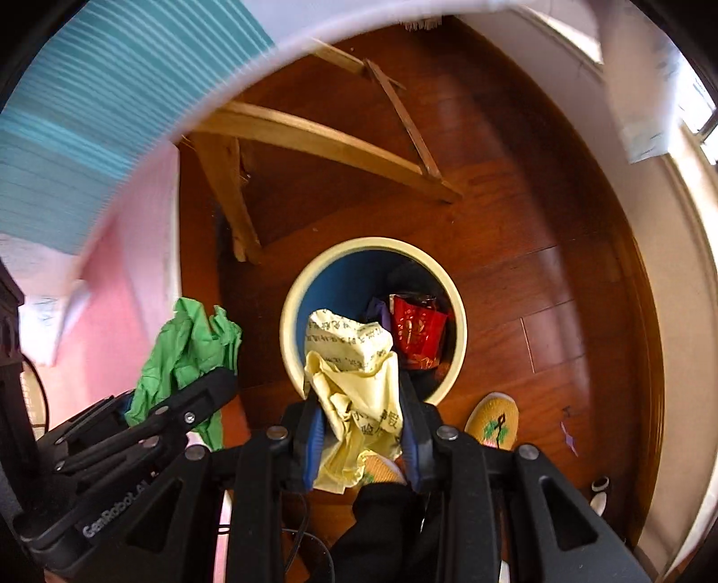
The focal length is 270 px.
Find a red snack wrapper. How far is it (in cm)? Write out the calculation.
Location: (417, 326)
Edges: (392, 330), (441, 337)
Apparent size = sqrt((441 - 392)^2 + (337 - 330)^2) = 49 px
True size ≈ 9.3 cm
Depth = focal length * true size / apparent size = 270 * 9.3 / 49 = 51.2 cm
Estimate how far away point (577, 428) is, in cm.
41.7
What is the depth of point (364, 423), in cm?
9.4
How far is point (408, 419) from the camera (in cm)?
8.6
